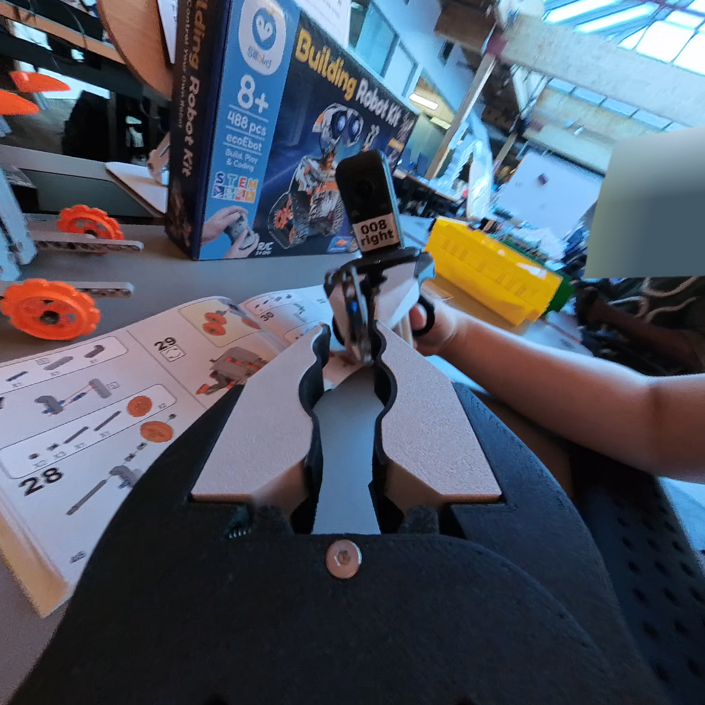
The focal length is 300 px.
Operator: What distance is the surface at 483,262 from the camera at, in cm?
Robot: about 61.9 centimetres
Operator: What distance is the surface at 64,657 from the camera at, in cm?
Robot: about 4.3 centimetres
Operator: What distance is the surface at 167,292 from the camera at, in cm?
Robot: about 25.5 centimetres
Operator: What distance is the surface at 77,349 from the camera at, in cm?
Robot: about 18.0 centimetres
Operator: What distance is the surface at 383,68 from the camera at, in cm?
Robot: about 494.2 centimetres
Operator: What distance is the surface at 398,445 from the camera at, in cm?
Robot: about 7.4 centimetres
